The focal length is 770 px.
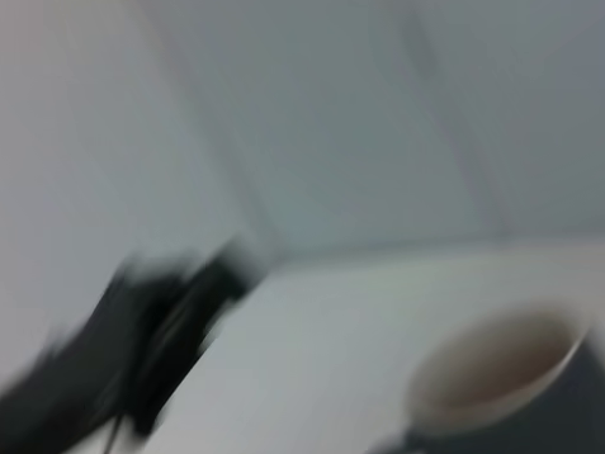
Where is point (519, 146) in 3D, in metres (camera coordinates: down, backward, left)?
(-0.064, -0.607, -0.171)

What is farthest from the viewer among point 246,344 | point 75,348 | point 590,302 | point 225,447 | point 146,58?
point 146,58

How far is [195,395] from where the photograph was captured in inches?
28.70

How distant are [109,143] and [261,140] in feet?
0.599

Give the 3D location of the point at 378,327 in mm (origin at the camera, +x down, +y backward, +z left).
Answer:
(85, -649, -64)

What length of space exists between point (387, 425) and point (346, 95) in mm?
341

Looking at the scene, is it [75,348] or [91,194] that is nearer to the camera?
[75,348]

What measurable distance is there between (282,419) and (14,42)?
1.747 ft

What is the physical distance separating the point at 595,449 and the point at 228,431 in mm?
374

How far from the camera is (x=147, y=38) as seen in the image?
36.46 inches

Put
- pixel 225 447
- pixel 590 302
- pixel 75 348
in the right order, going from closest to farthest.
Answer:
pixel 75 348 < pixel 590 302 < pixel 225 447

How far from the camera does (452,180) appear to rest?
2.246 ft

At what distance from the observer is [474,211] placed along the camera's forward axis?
2.249ft

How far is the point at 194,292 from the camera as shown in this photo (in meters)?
0.401

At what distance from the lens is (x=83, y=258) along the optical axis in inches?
34.95

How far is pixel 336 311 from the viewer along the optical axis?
737 mm

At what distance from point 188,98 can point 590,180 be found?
53.6 centimetres

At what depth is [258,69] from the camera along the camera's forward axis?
2.675ft

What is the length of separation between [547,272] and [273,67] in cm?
36.2

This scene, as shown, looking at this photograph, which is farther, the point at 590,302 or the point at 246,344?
the point at 246,344

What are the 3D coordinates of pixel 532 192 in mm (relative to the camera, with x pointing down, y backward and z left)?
(-28, -623, -185)

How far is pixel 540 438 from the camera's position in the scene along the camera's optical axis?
286mm

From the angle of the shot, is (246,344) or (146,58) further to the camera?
(146,58)
